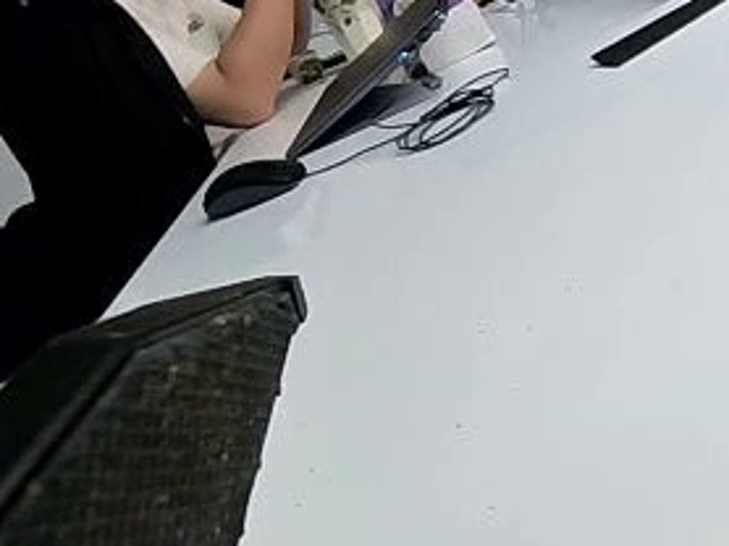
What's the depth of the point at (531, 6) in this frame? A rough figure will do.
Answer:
~105 cm.
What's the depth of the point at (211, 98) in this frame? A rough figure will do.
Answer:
~116 cm.
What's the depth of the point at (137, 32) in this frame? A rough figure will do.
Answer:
~113 cm.
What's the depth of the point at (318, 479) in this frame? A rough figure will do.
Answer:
~36 cm.
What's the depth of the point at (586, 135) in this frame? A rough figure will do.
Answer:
~55 cm.
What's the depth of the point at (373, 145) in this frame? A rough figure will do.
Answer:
~81 cm.
